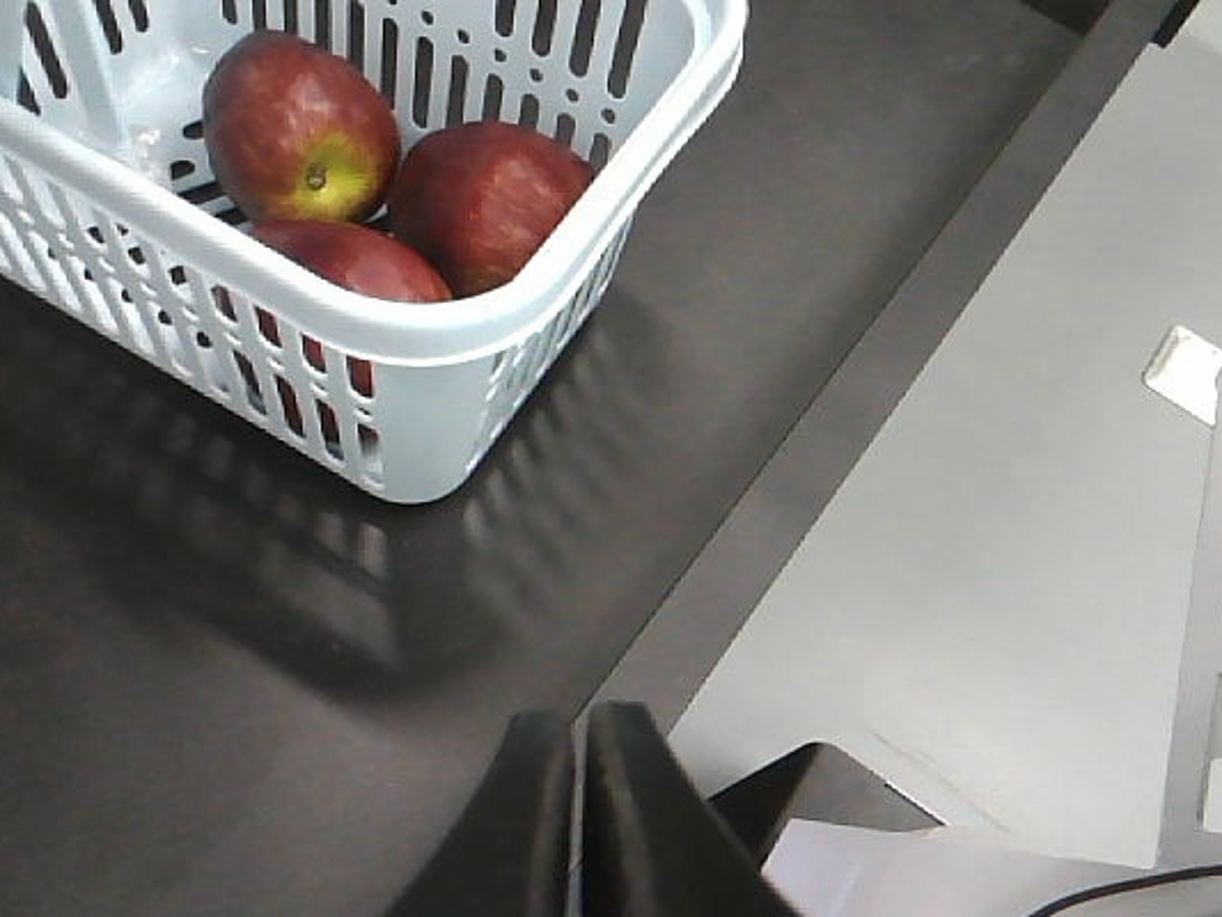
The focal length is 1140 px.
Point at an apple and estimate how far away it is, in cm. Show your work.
Pixel: (299, 127)
Edges: (202, 127), (395, 122)
Size in pixels = sqrt((395 - 202)^2 + (127 - 122)^2) = 193 px
True size: about 7.0 cm
Distance from the camera = focal length * true size / size in pixels = 1140 * 7.0 / 193 = 41.3 cm
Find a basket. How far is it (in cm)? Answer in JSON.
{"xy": [631, 69], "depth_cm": 42.0}
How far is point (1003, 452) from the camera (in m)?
1.370
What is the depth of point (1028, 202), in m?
0.517
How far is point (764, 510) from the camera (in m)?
0.435
